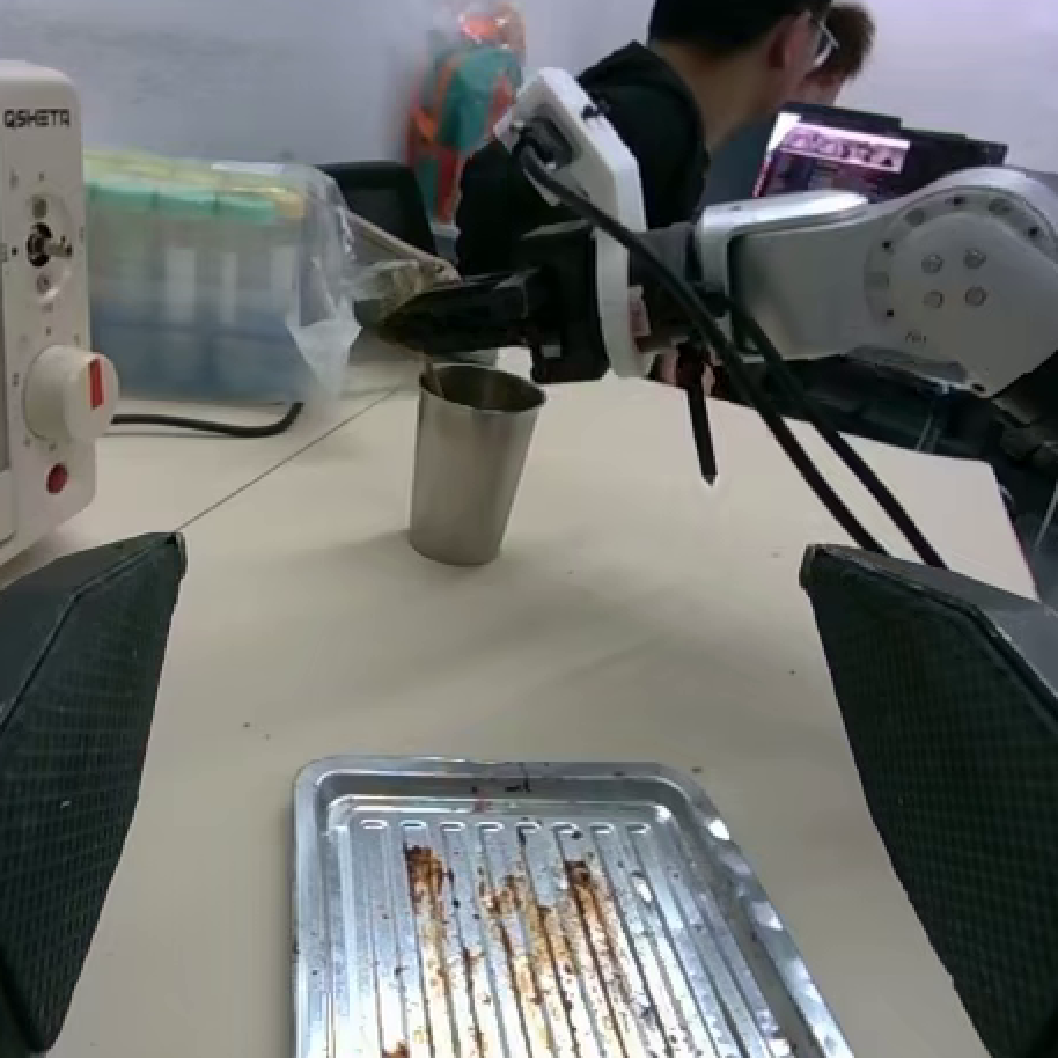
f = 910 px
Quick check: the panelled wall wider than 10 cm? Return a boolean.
panelled wall not visible
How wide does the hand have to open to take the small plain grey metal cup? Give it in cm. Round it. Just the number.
5
